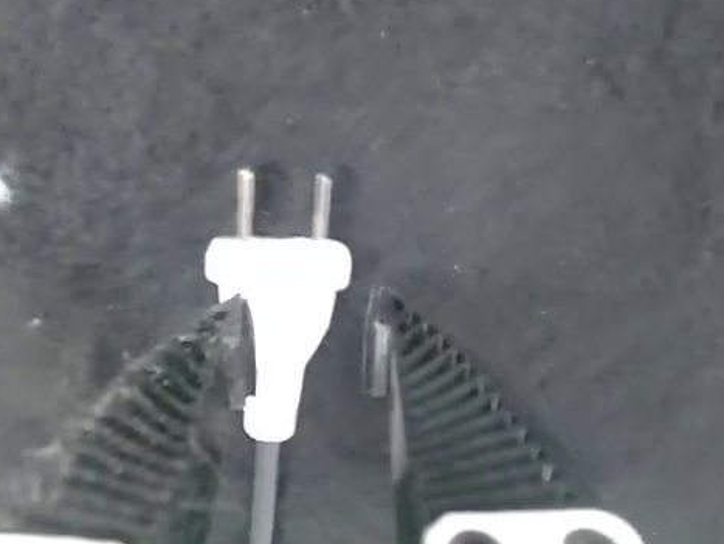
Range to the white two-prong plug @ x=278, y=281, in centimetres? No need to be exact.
Roughly 12cm from the viewpoint.

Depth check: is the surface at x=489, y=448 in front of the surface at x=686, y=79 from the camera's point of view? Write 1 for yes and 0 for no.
1

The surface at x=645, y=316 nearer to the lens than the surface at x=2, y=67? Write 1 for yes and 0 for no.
0

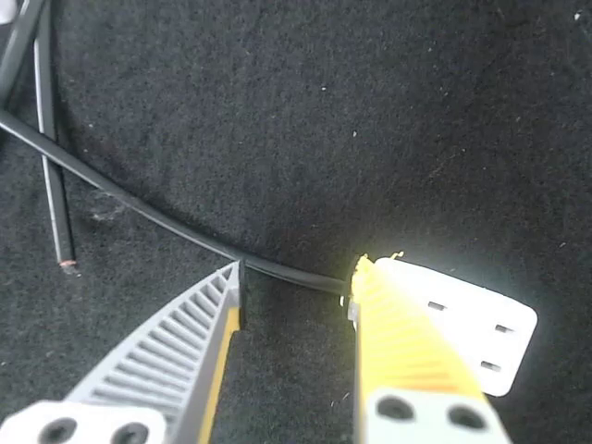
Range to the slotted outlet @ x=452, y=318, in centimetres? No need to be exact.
Roughly 13cm from the viewpoint.

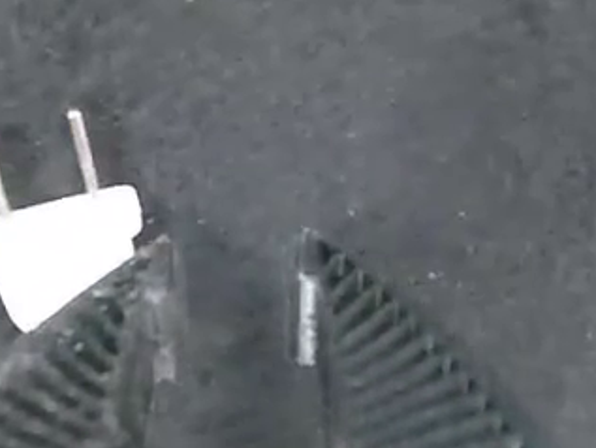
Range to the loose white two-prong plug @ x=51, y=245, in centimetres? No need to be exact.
Roughly 13cm from the viewpoint.

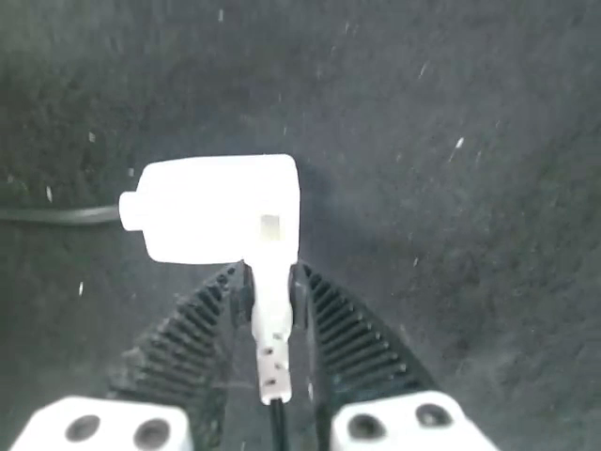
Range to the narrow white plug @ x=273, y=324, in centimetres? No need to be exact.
Roughly 12cm from the viewpoint.

